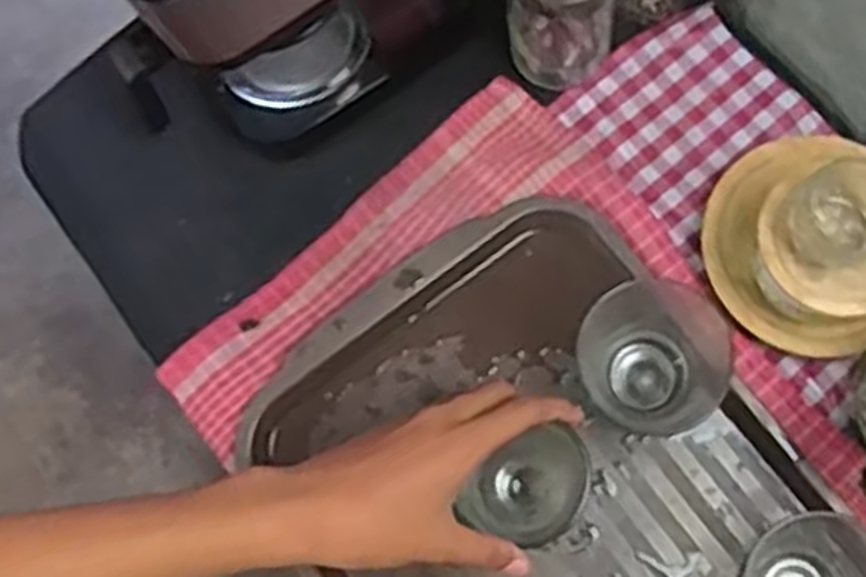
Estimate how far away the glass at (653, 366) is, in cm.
66.3
